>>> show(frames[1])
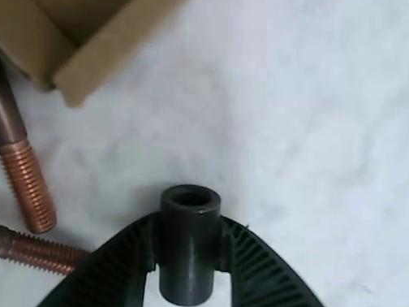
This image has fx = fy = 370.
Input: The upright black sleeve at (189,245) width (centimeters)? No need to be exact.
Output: A gripper closing on the upright black sleeve at (189,245) needs an opening of about 2 cm.
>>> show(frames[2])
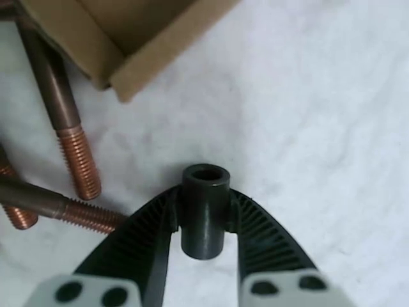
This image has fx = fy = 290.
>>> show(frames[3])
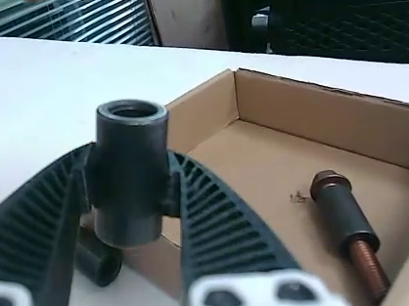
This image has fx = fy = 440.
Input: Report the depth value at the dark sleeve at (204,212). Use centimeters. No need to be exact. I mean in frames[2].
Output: The distance from the camera to the dark sleeve at (204,212) is 11 cm.
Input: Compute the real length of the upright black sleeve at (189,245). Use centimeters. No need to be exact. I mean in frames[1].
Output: At its longest, the upright black sleeve at (189,245) measures roughly 4 cm.
